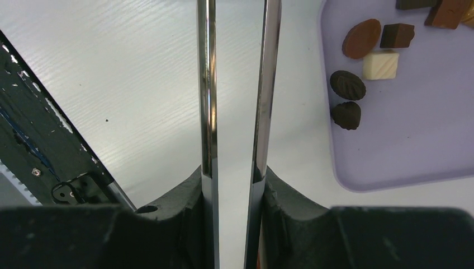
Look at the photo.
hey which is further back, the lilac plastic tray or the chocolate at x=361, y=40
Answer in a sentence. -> The more distant is the lilac plastic tray.
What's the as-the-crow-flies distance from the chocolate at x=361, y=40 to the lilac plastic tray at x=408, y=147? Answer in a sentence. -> The distance is about 13.4 cm.
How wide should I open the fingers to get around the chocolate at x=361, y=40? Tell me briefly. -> 2.6 cm wide.
